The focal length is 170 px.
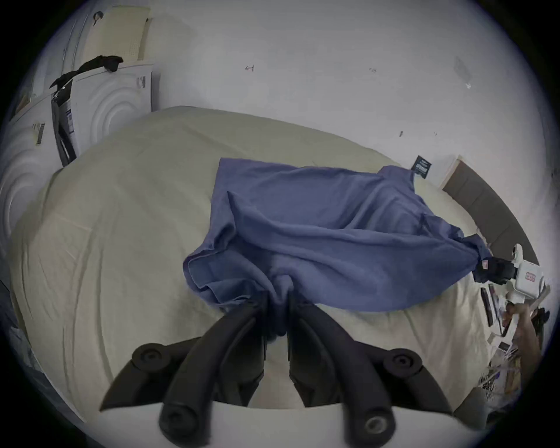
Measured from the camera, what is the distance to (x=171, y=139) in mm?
344

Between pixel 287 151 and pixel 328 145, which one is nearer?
pixel 287 151

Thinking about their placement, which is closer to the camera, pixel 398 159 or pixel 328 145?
pixel 328 145

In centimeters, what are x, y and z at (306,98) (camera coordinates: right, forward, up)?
(14.0, 71.8, 68.0)

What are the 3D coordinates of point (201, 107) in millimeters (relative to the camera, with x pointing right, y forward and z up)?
(-480, 764, 715)

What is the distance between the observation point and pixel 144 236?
158 mm

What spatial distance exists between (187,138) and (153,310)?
1.377ft

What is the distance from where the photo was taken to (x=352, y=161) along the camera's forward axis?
1.637 feet

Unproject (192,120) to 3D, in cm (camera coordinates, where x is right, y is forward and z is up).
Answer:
(-33.8, 49.4, 40.1)

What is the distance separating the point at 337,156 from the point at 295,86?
1.812 ft

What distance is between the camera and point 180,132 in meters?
0.39

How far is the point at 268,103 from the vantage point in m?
0.75

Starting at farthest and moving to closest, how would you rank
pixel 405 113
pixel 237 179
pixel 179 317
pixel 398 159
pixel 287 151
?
pixel 398 159
pixel 405 113
pixel 287 151
pixel 237 179
pixel 179 317

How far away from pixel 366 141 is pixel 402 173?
52.5 cm

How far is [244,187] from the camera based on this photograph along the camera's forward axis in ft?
0.81

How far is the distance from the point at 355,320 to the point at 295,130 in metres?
0.69

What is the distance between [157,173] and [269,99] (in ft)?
2.59

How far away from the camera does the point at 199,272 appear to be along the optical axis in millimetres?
150

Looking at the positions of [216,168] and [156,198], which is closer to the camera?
[156,198]

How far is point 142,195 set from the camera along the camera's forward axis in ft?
0.65

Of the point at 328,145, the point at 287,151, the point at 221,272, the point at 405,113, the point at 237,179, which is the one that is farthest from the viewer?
the point at 405,113

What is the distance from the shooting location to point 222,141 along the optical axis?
37.8 cm

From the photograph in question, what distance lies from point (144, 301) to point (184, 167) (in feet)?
0.79
